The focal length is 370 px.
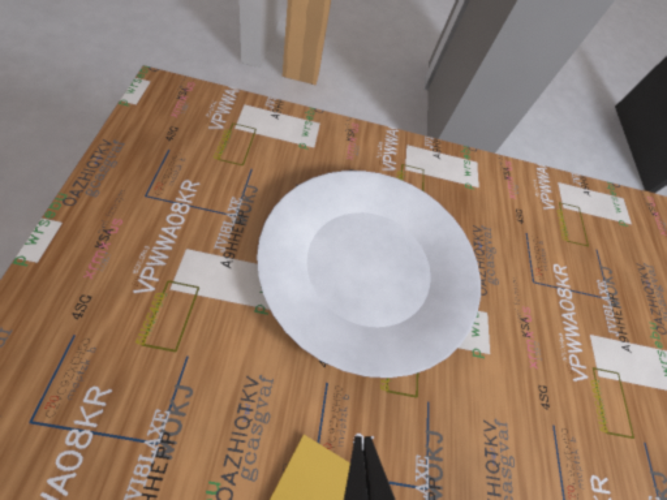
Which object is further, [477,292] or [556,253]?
[556,253]

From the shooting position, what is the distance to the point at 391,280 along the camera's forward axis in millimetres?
409

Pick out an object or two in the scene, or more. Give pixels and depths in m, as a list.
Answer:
- plate (369,274): 0.408 m

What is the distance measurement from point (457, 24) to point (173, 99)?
4.637ft

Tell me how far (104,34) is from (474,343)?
1874 millimetres

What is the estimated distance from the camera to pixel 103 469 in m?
0.29

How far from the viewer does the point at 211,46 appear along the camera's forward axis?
1.64m

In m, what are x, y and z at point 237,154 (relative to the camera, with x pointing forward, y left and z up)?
(0.460, 0.117, 0.117)

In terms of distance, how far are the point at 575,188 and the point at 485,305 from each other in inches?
10.41

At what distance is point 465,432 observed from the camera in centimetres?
34.9

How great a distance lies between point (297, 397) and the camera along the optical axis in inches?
13.30

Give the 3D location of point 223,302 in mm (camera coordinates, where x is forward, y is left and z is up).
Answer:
(368, 108, -52)

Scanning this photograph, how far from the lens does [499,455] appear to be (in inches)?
13.60

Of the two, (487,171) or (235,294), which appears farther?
(487,171)

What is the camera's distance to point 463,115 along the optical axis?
52.11 inches

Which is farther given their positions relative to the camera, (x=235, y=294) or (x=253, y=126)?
(x=253, y=126)

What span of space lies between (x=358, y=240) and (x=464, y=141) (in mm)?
1169

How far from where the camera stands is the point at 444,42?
61.73 inches
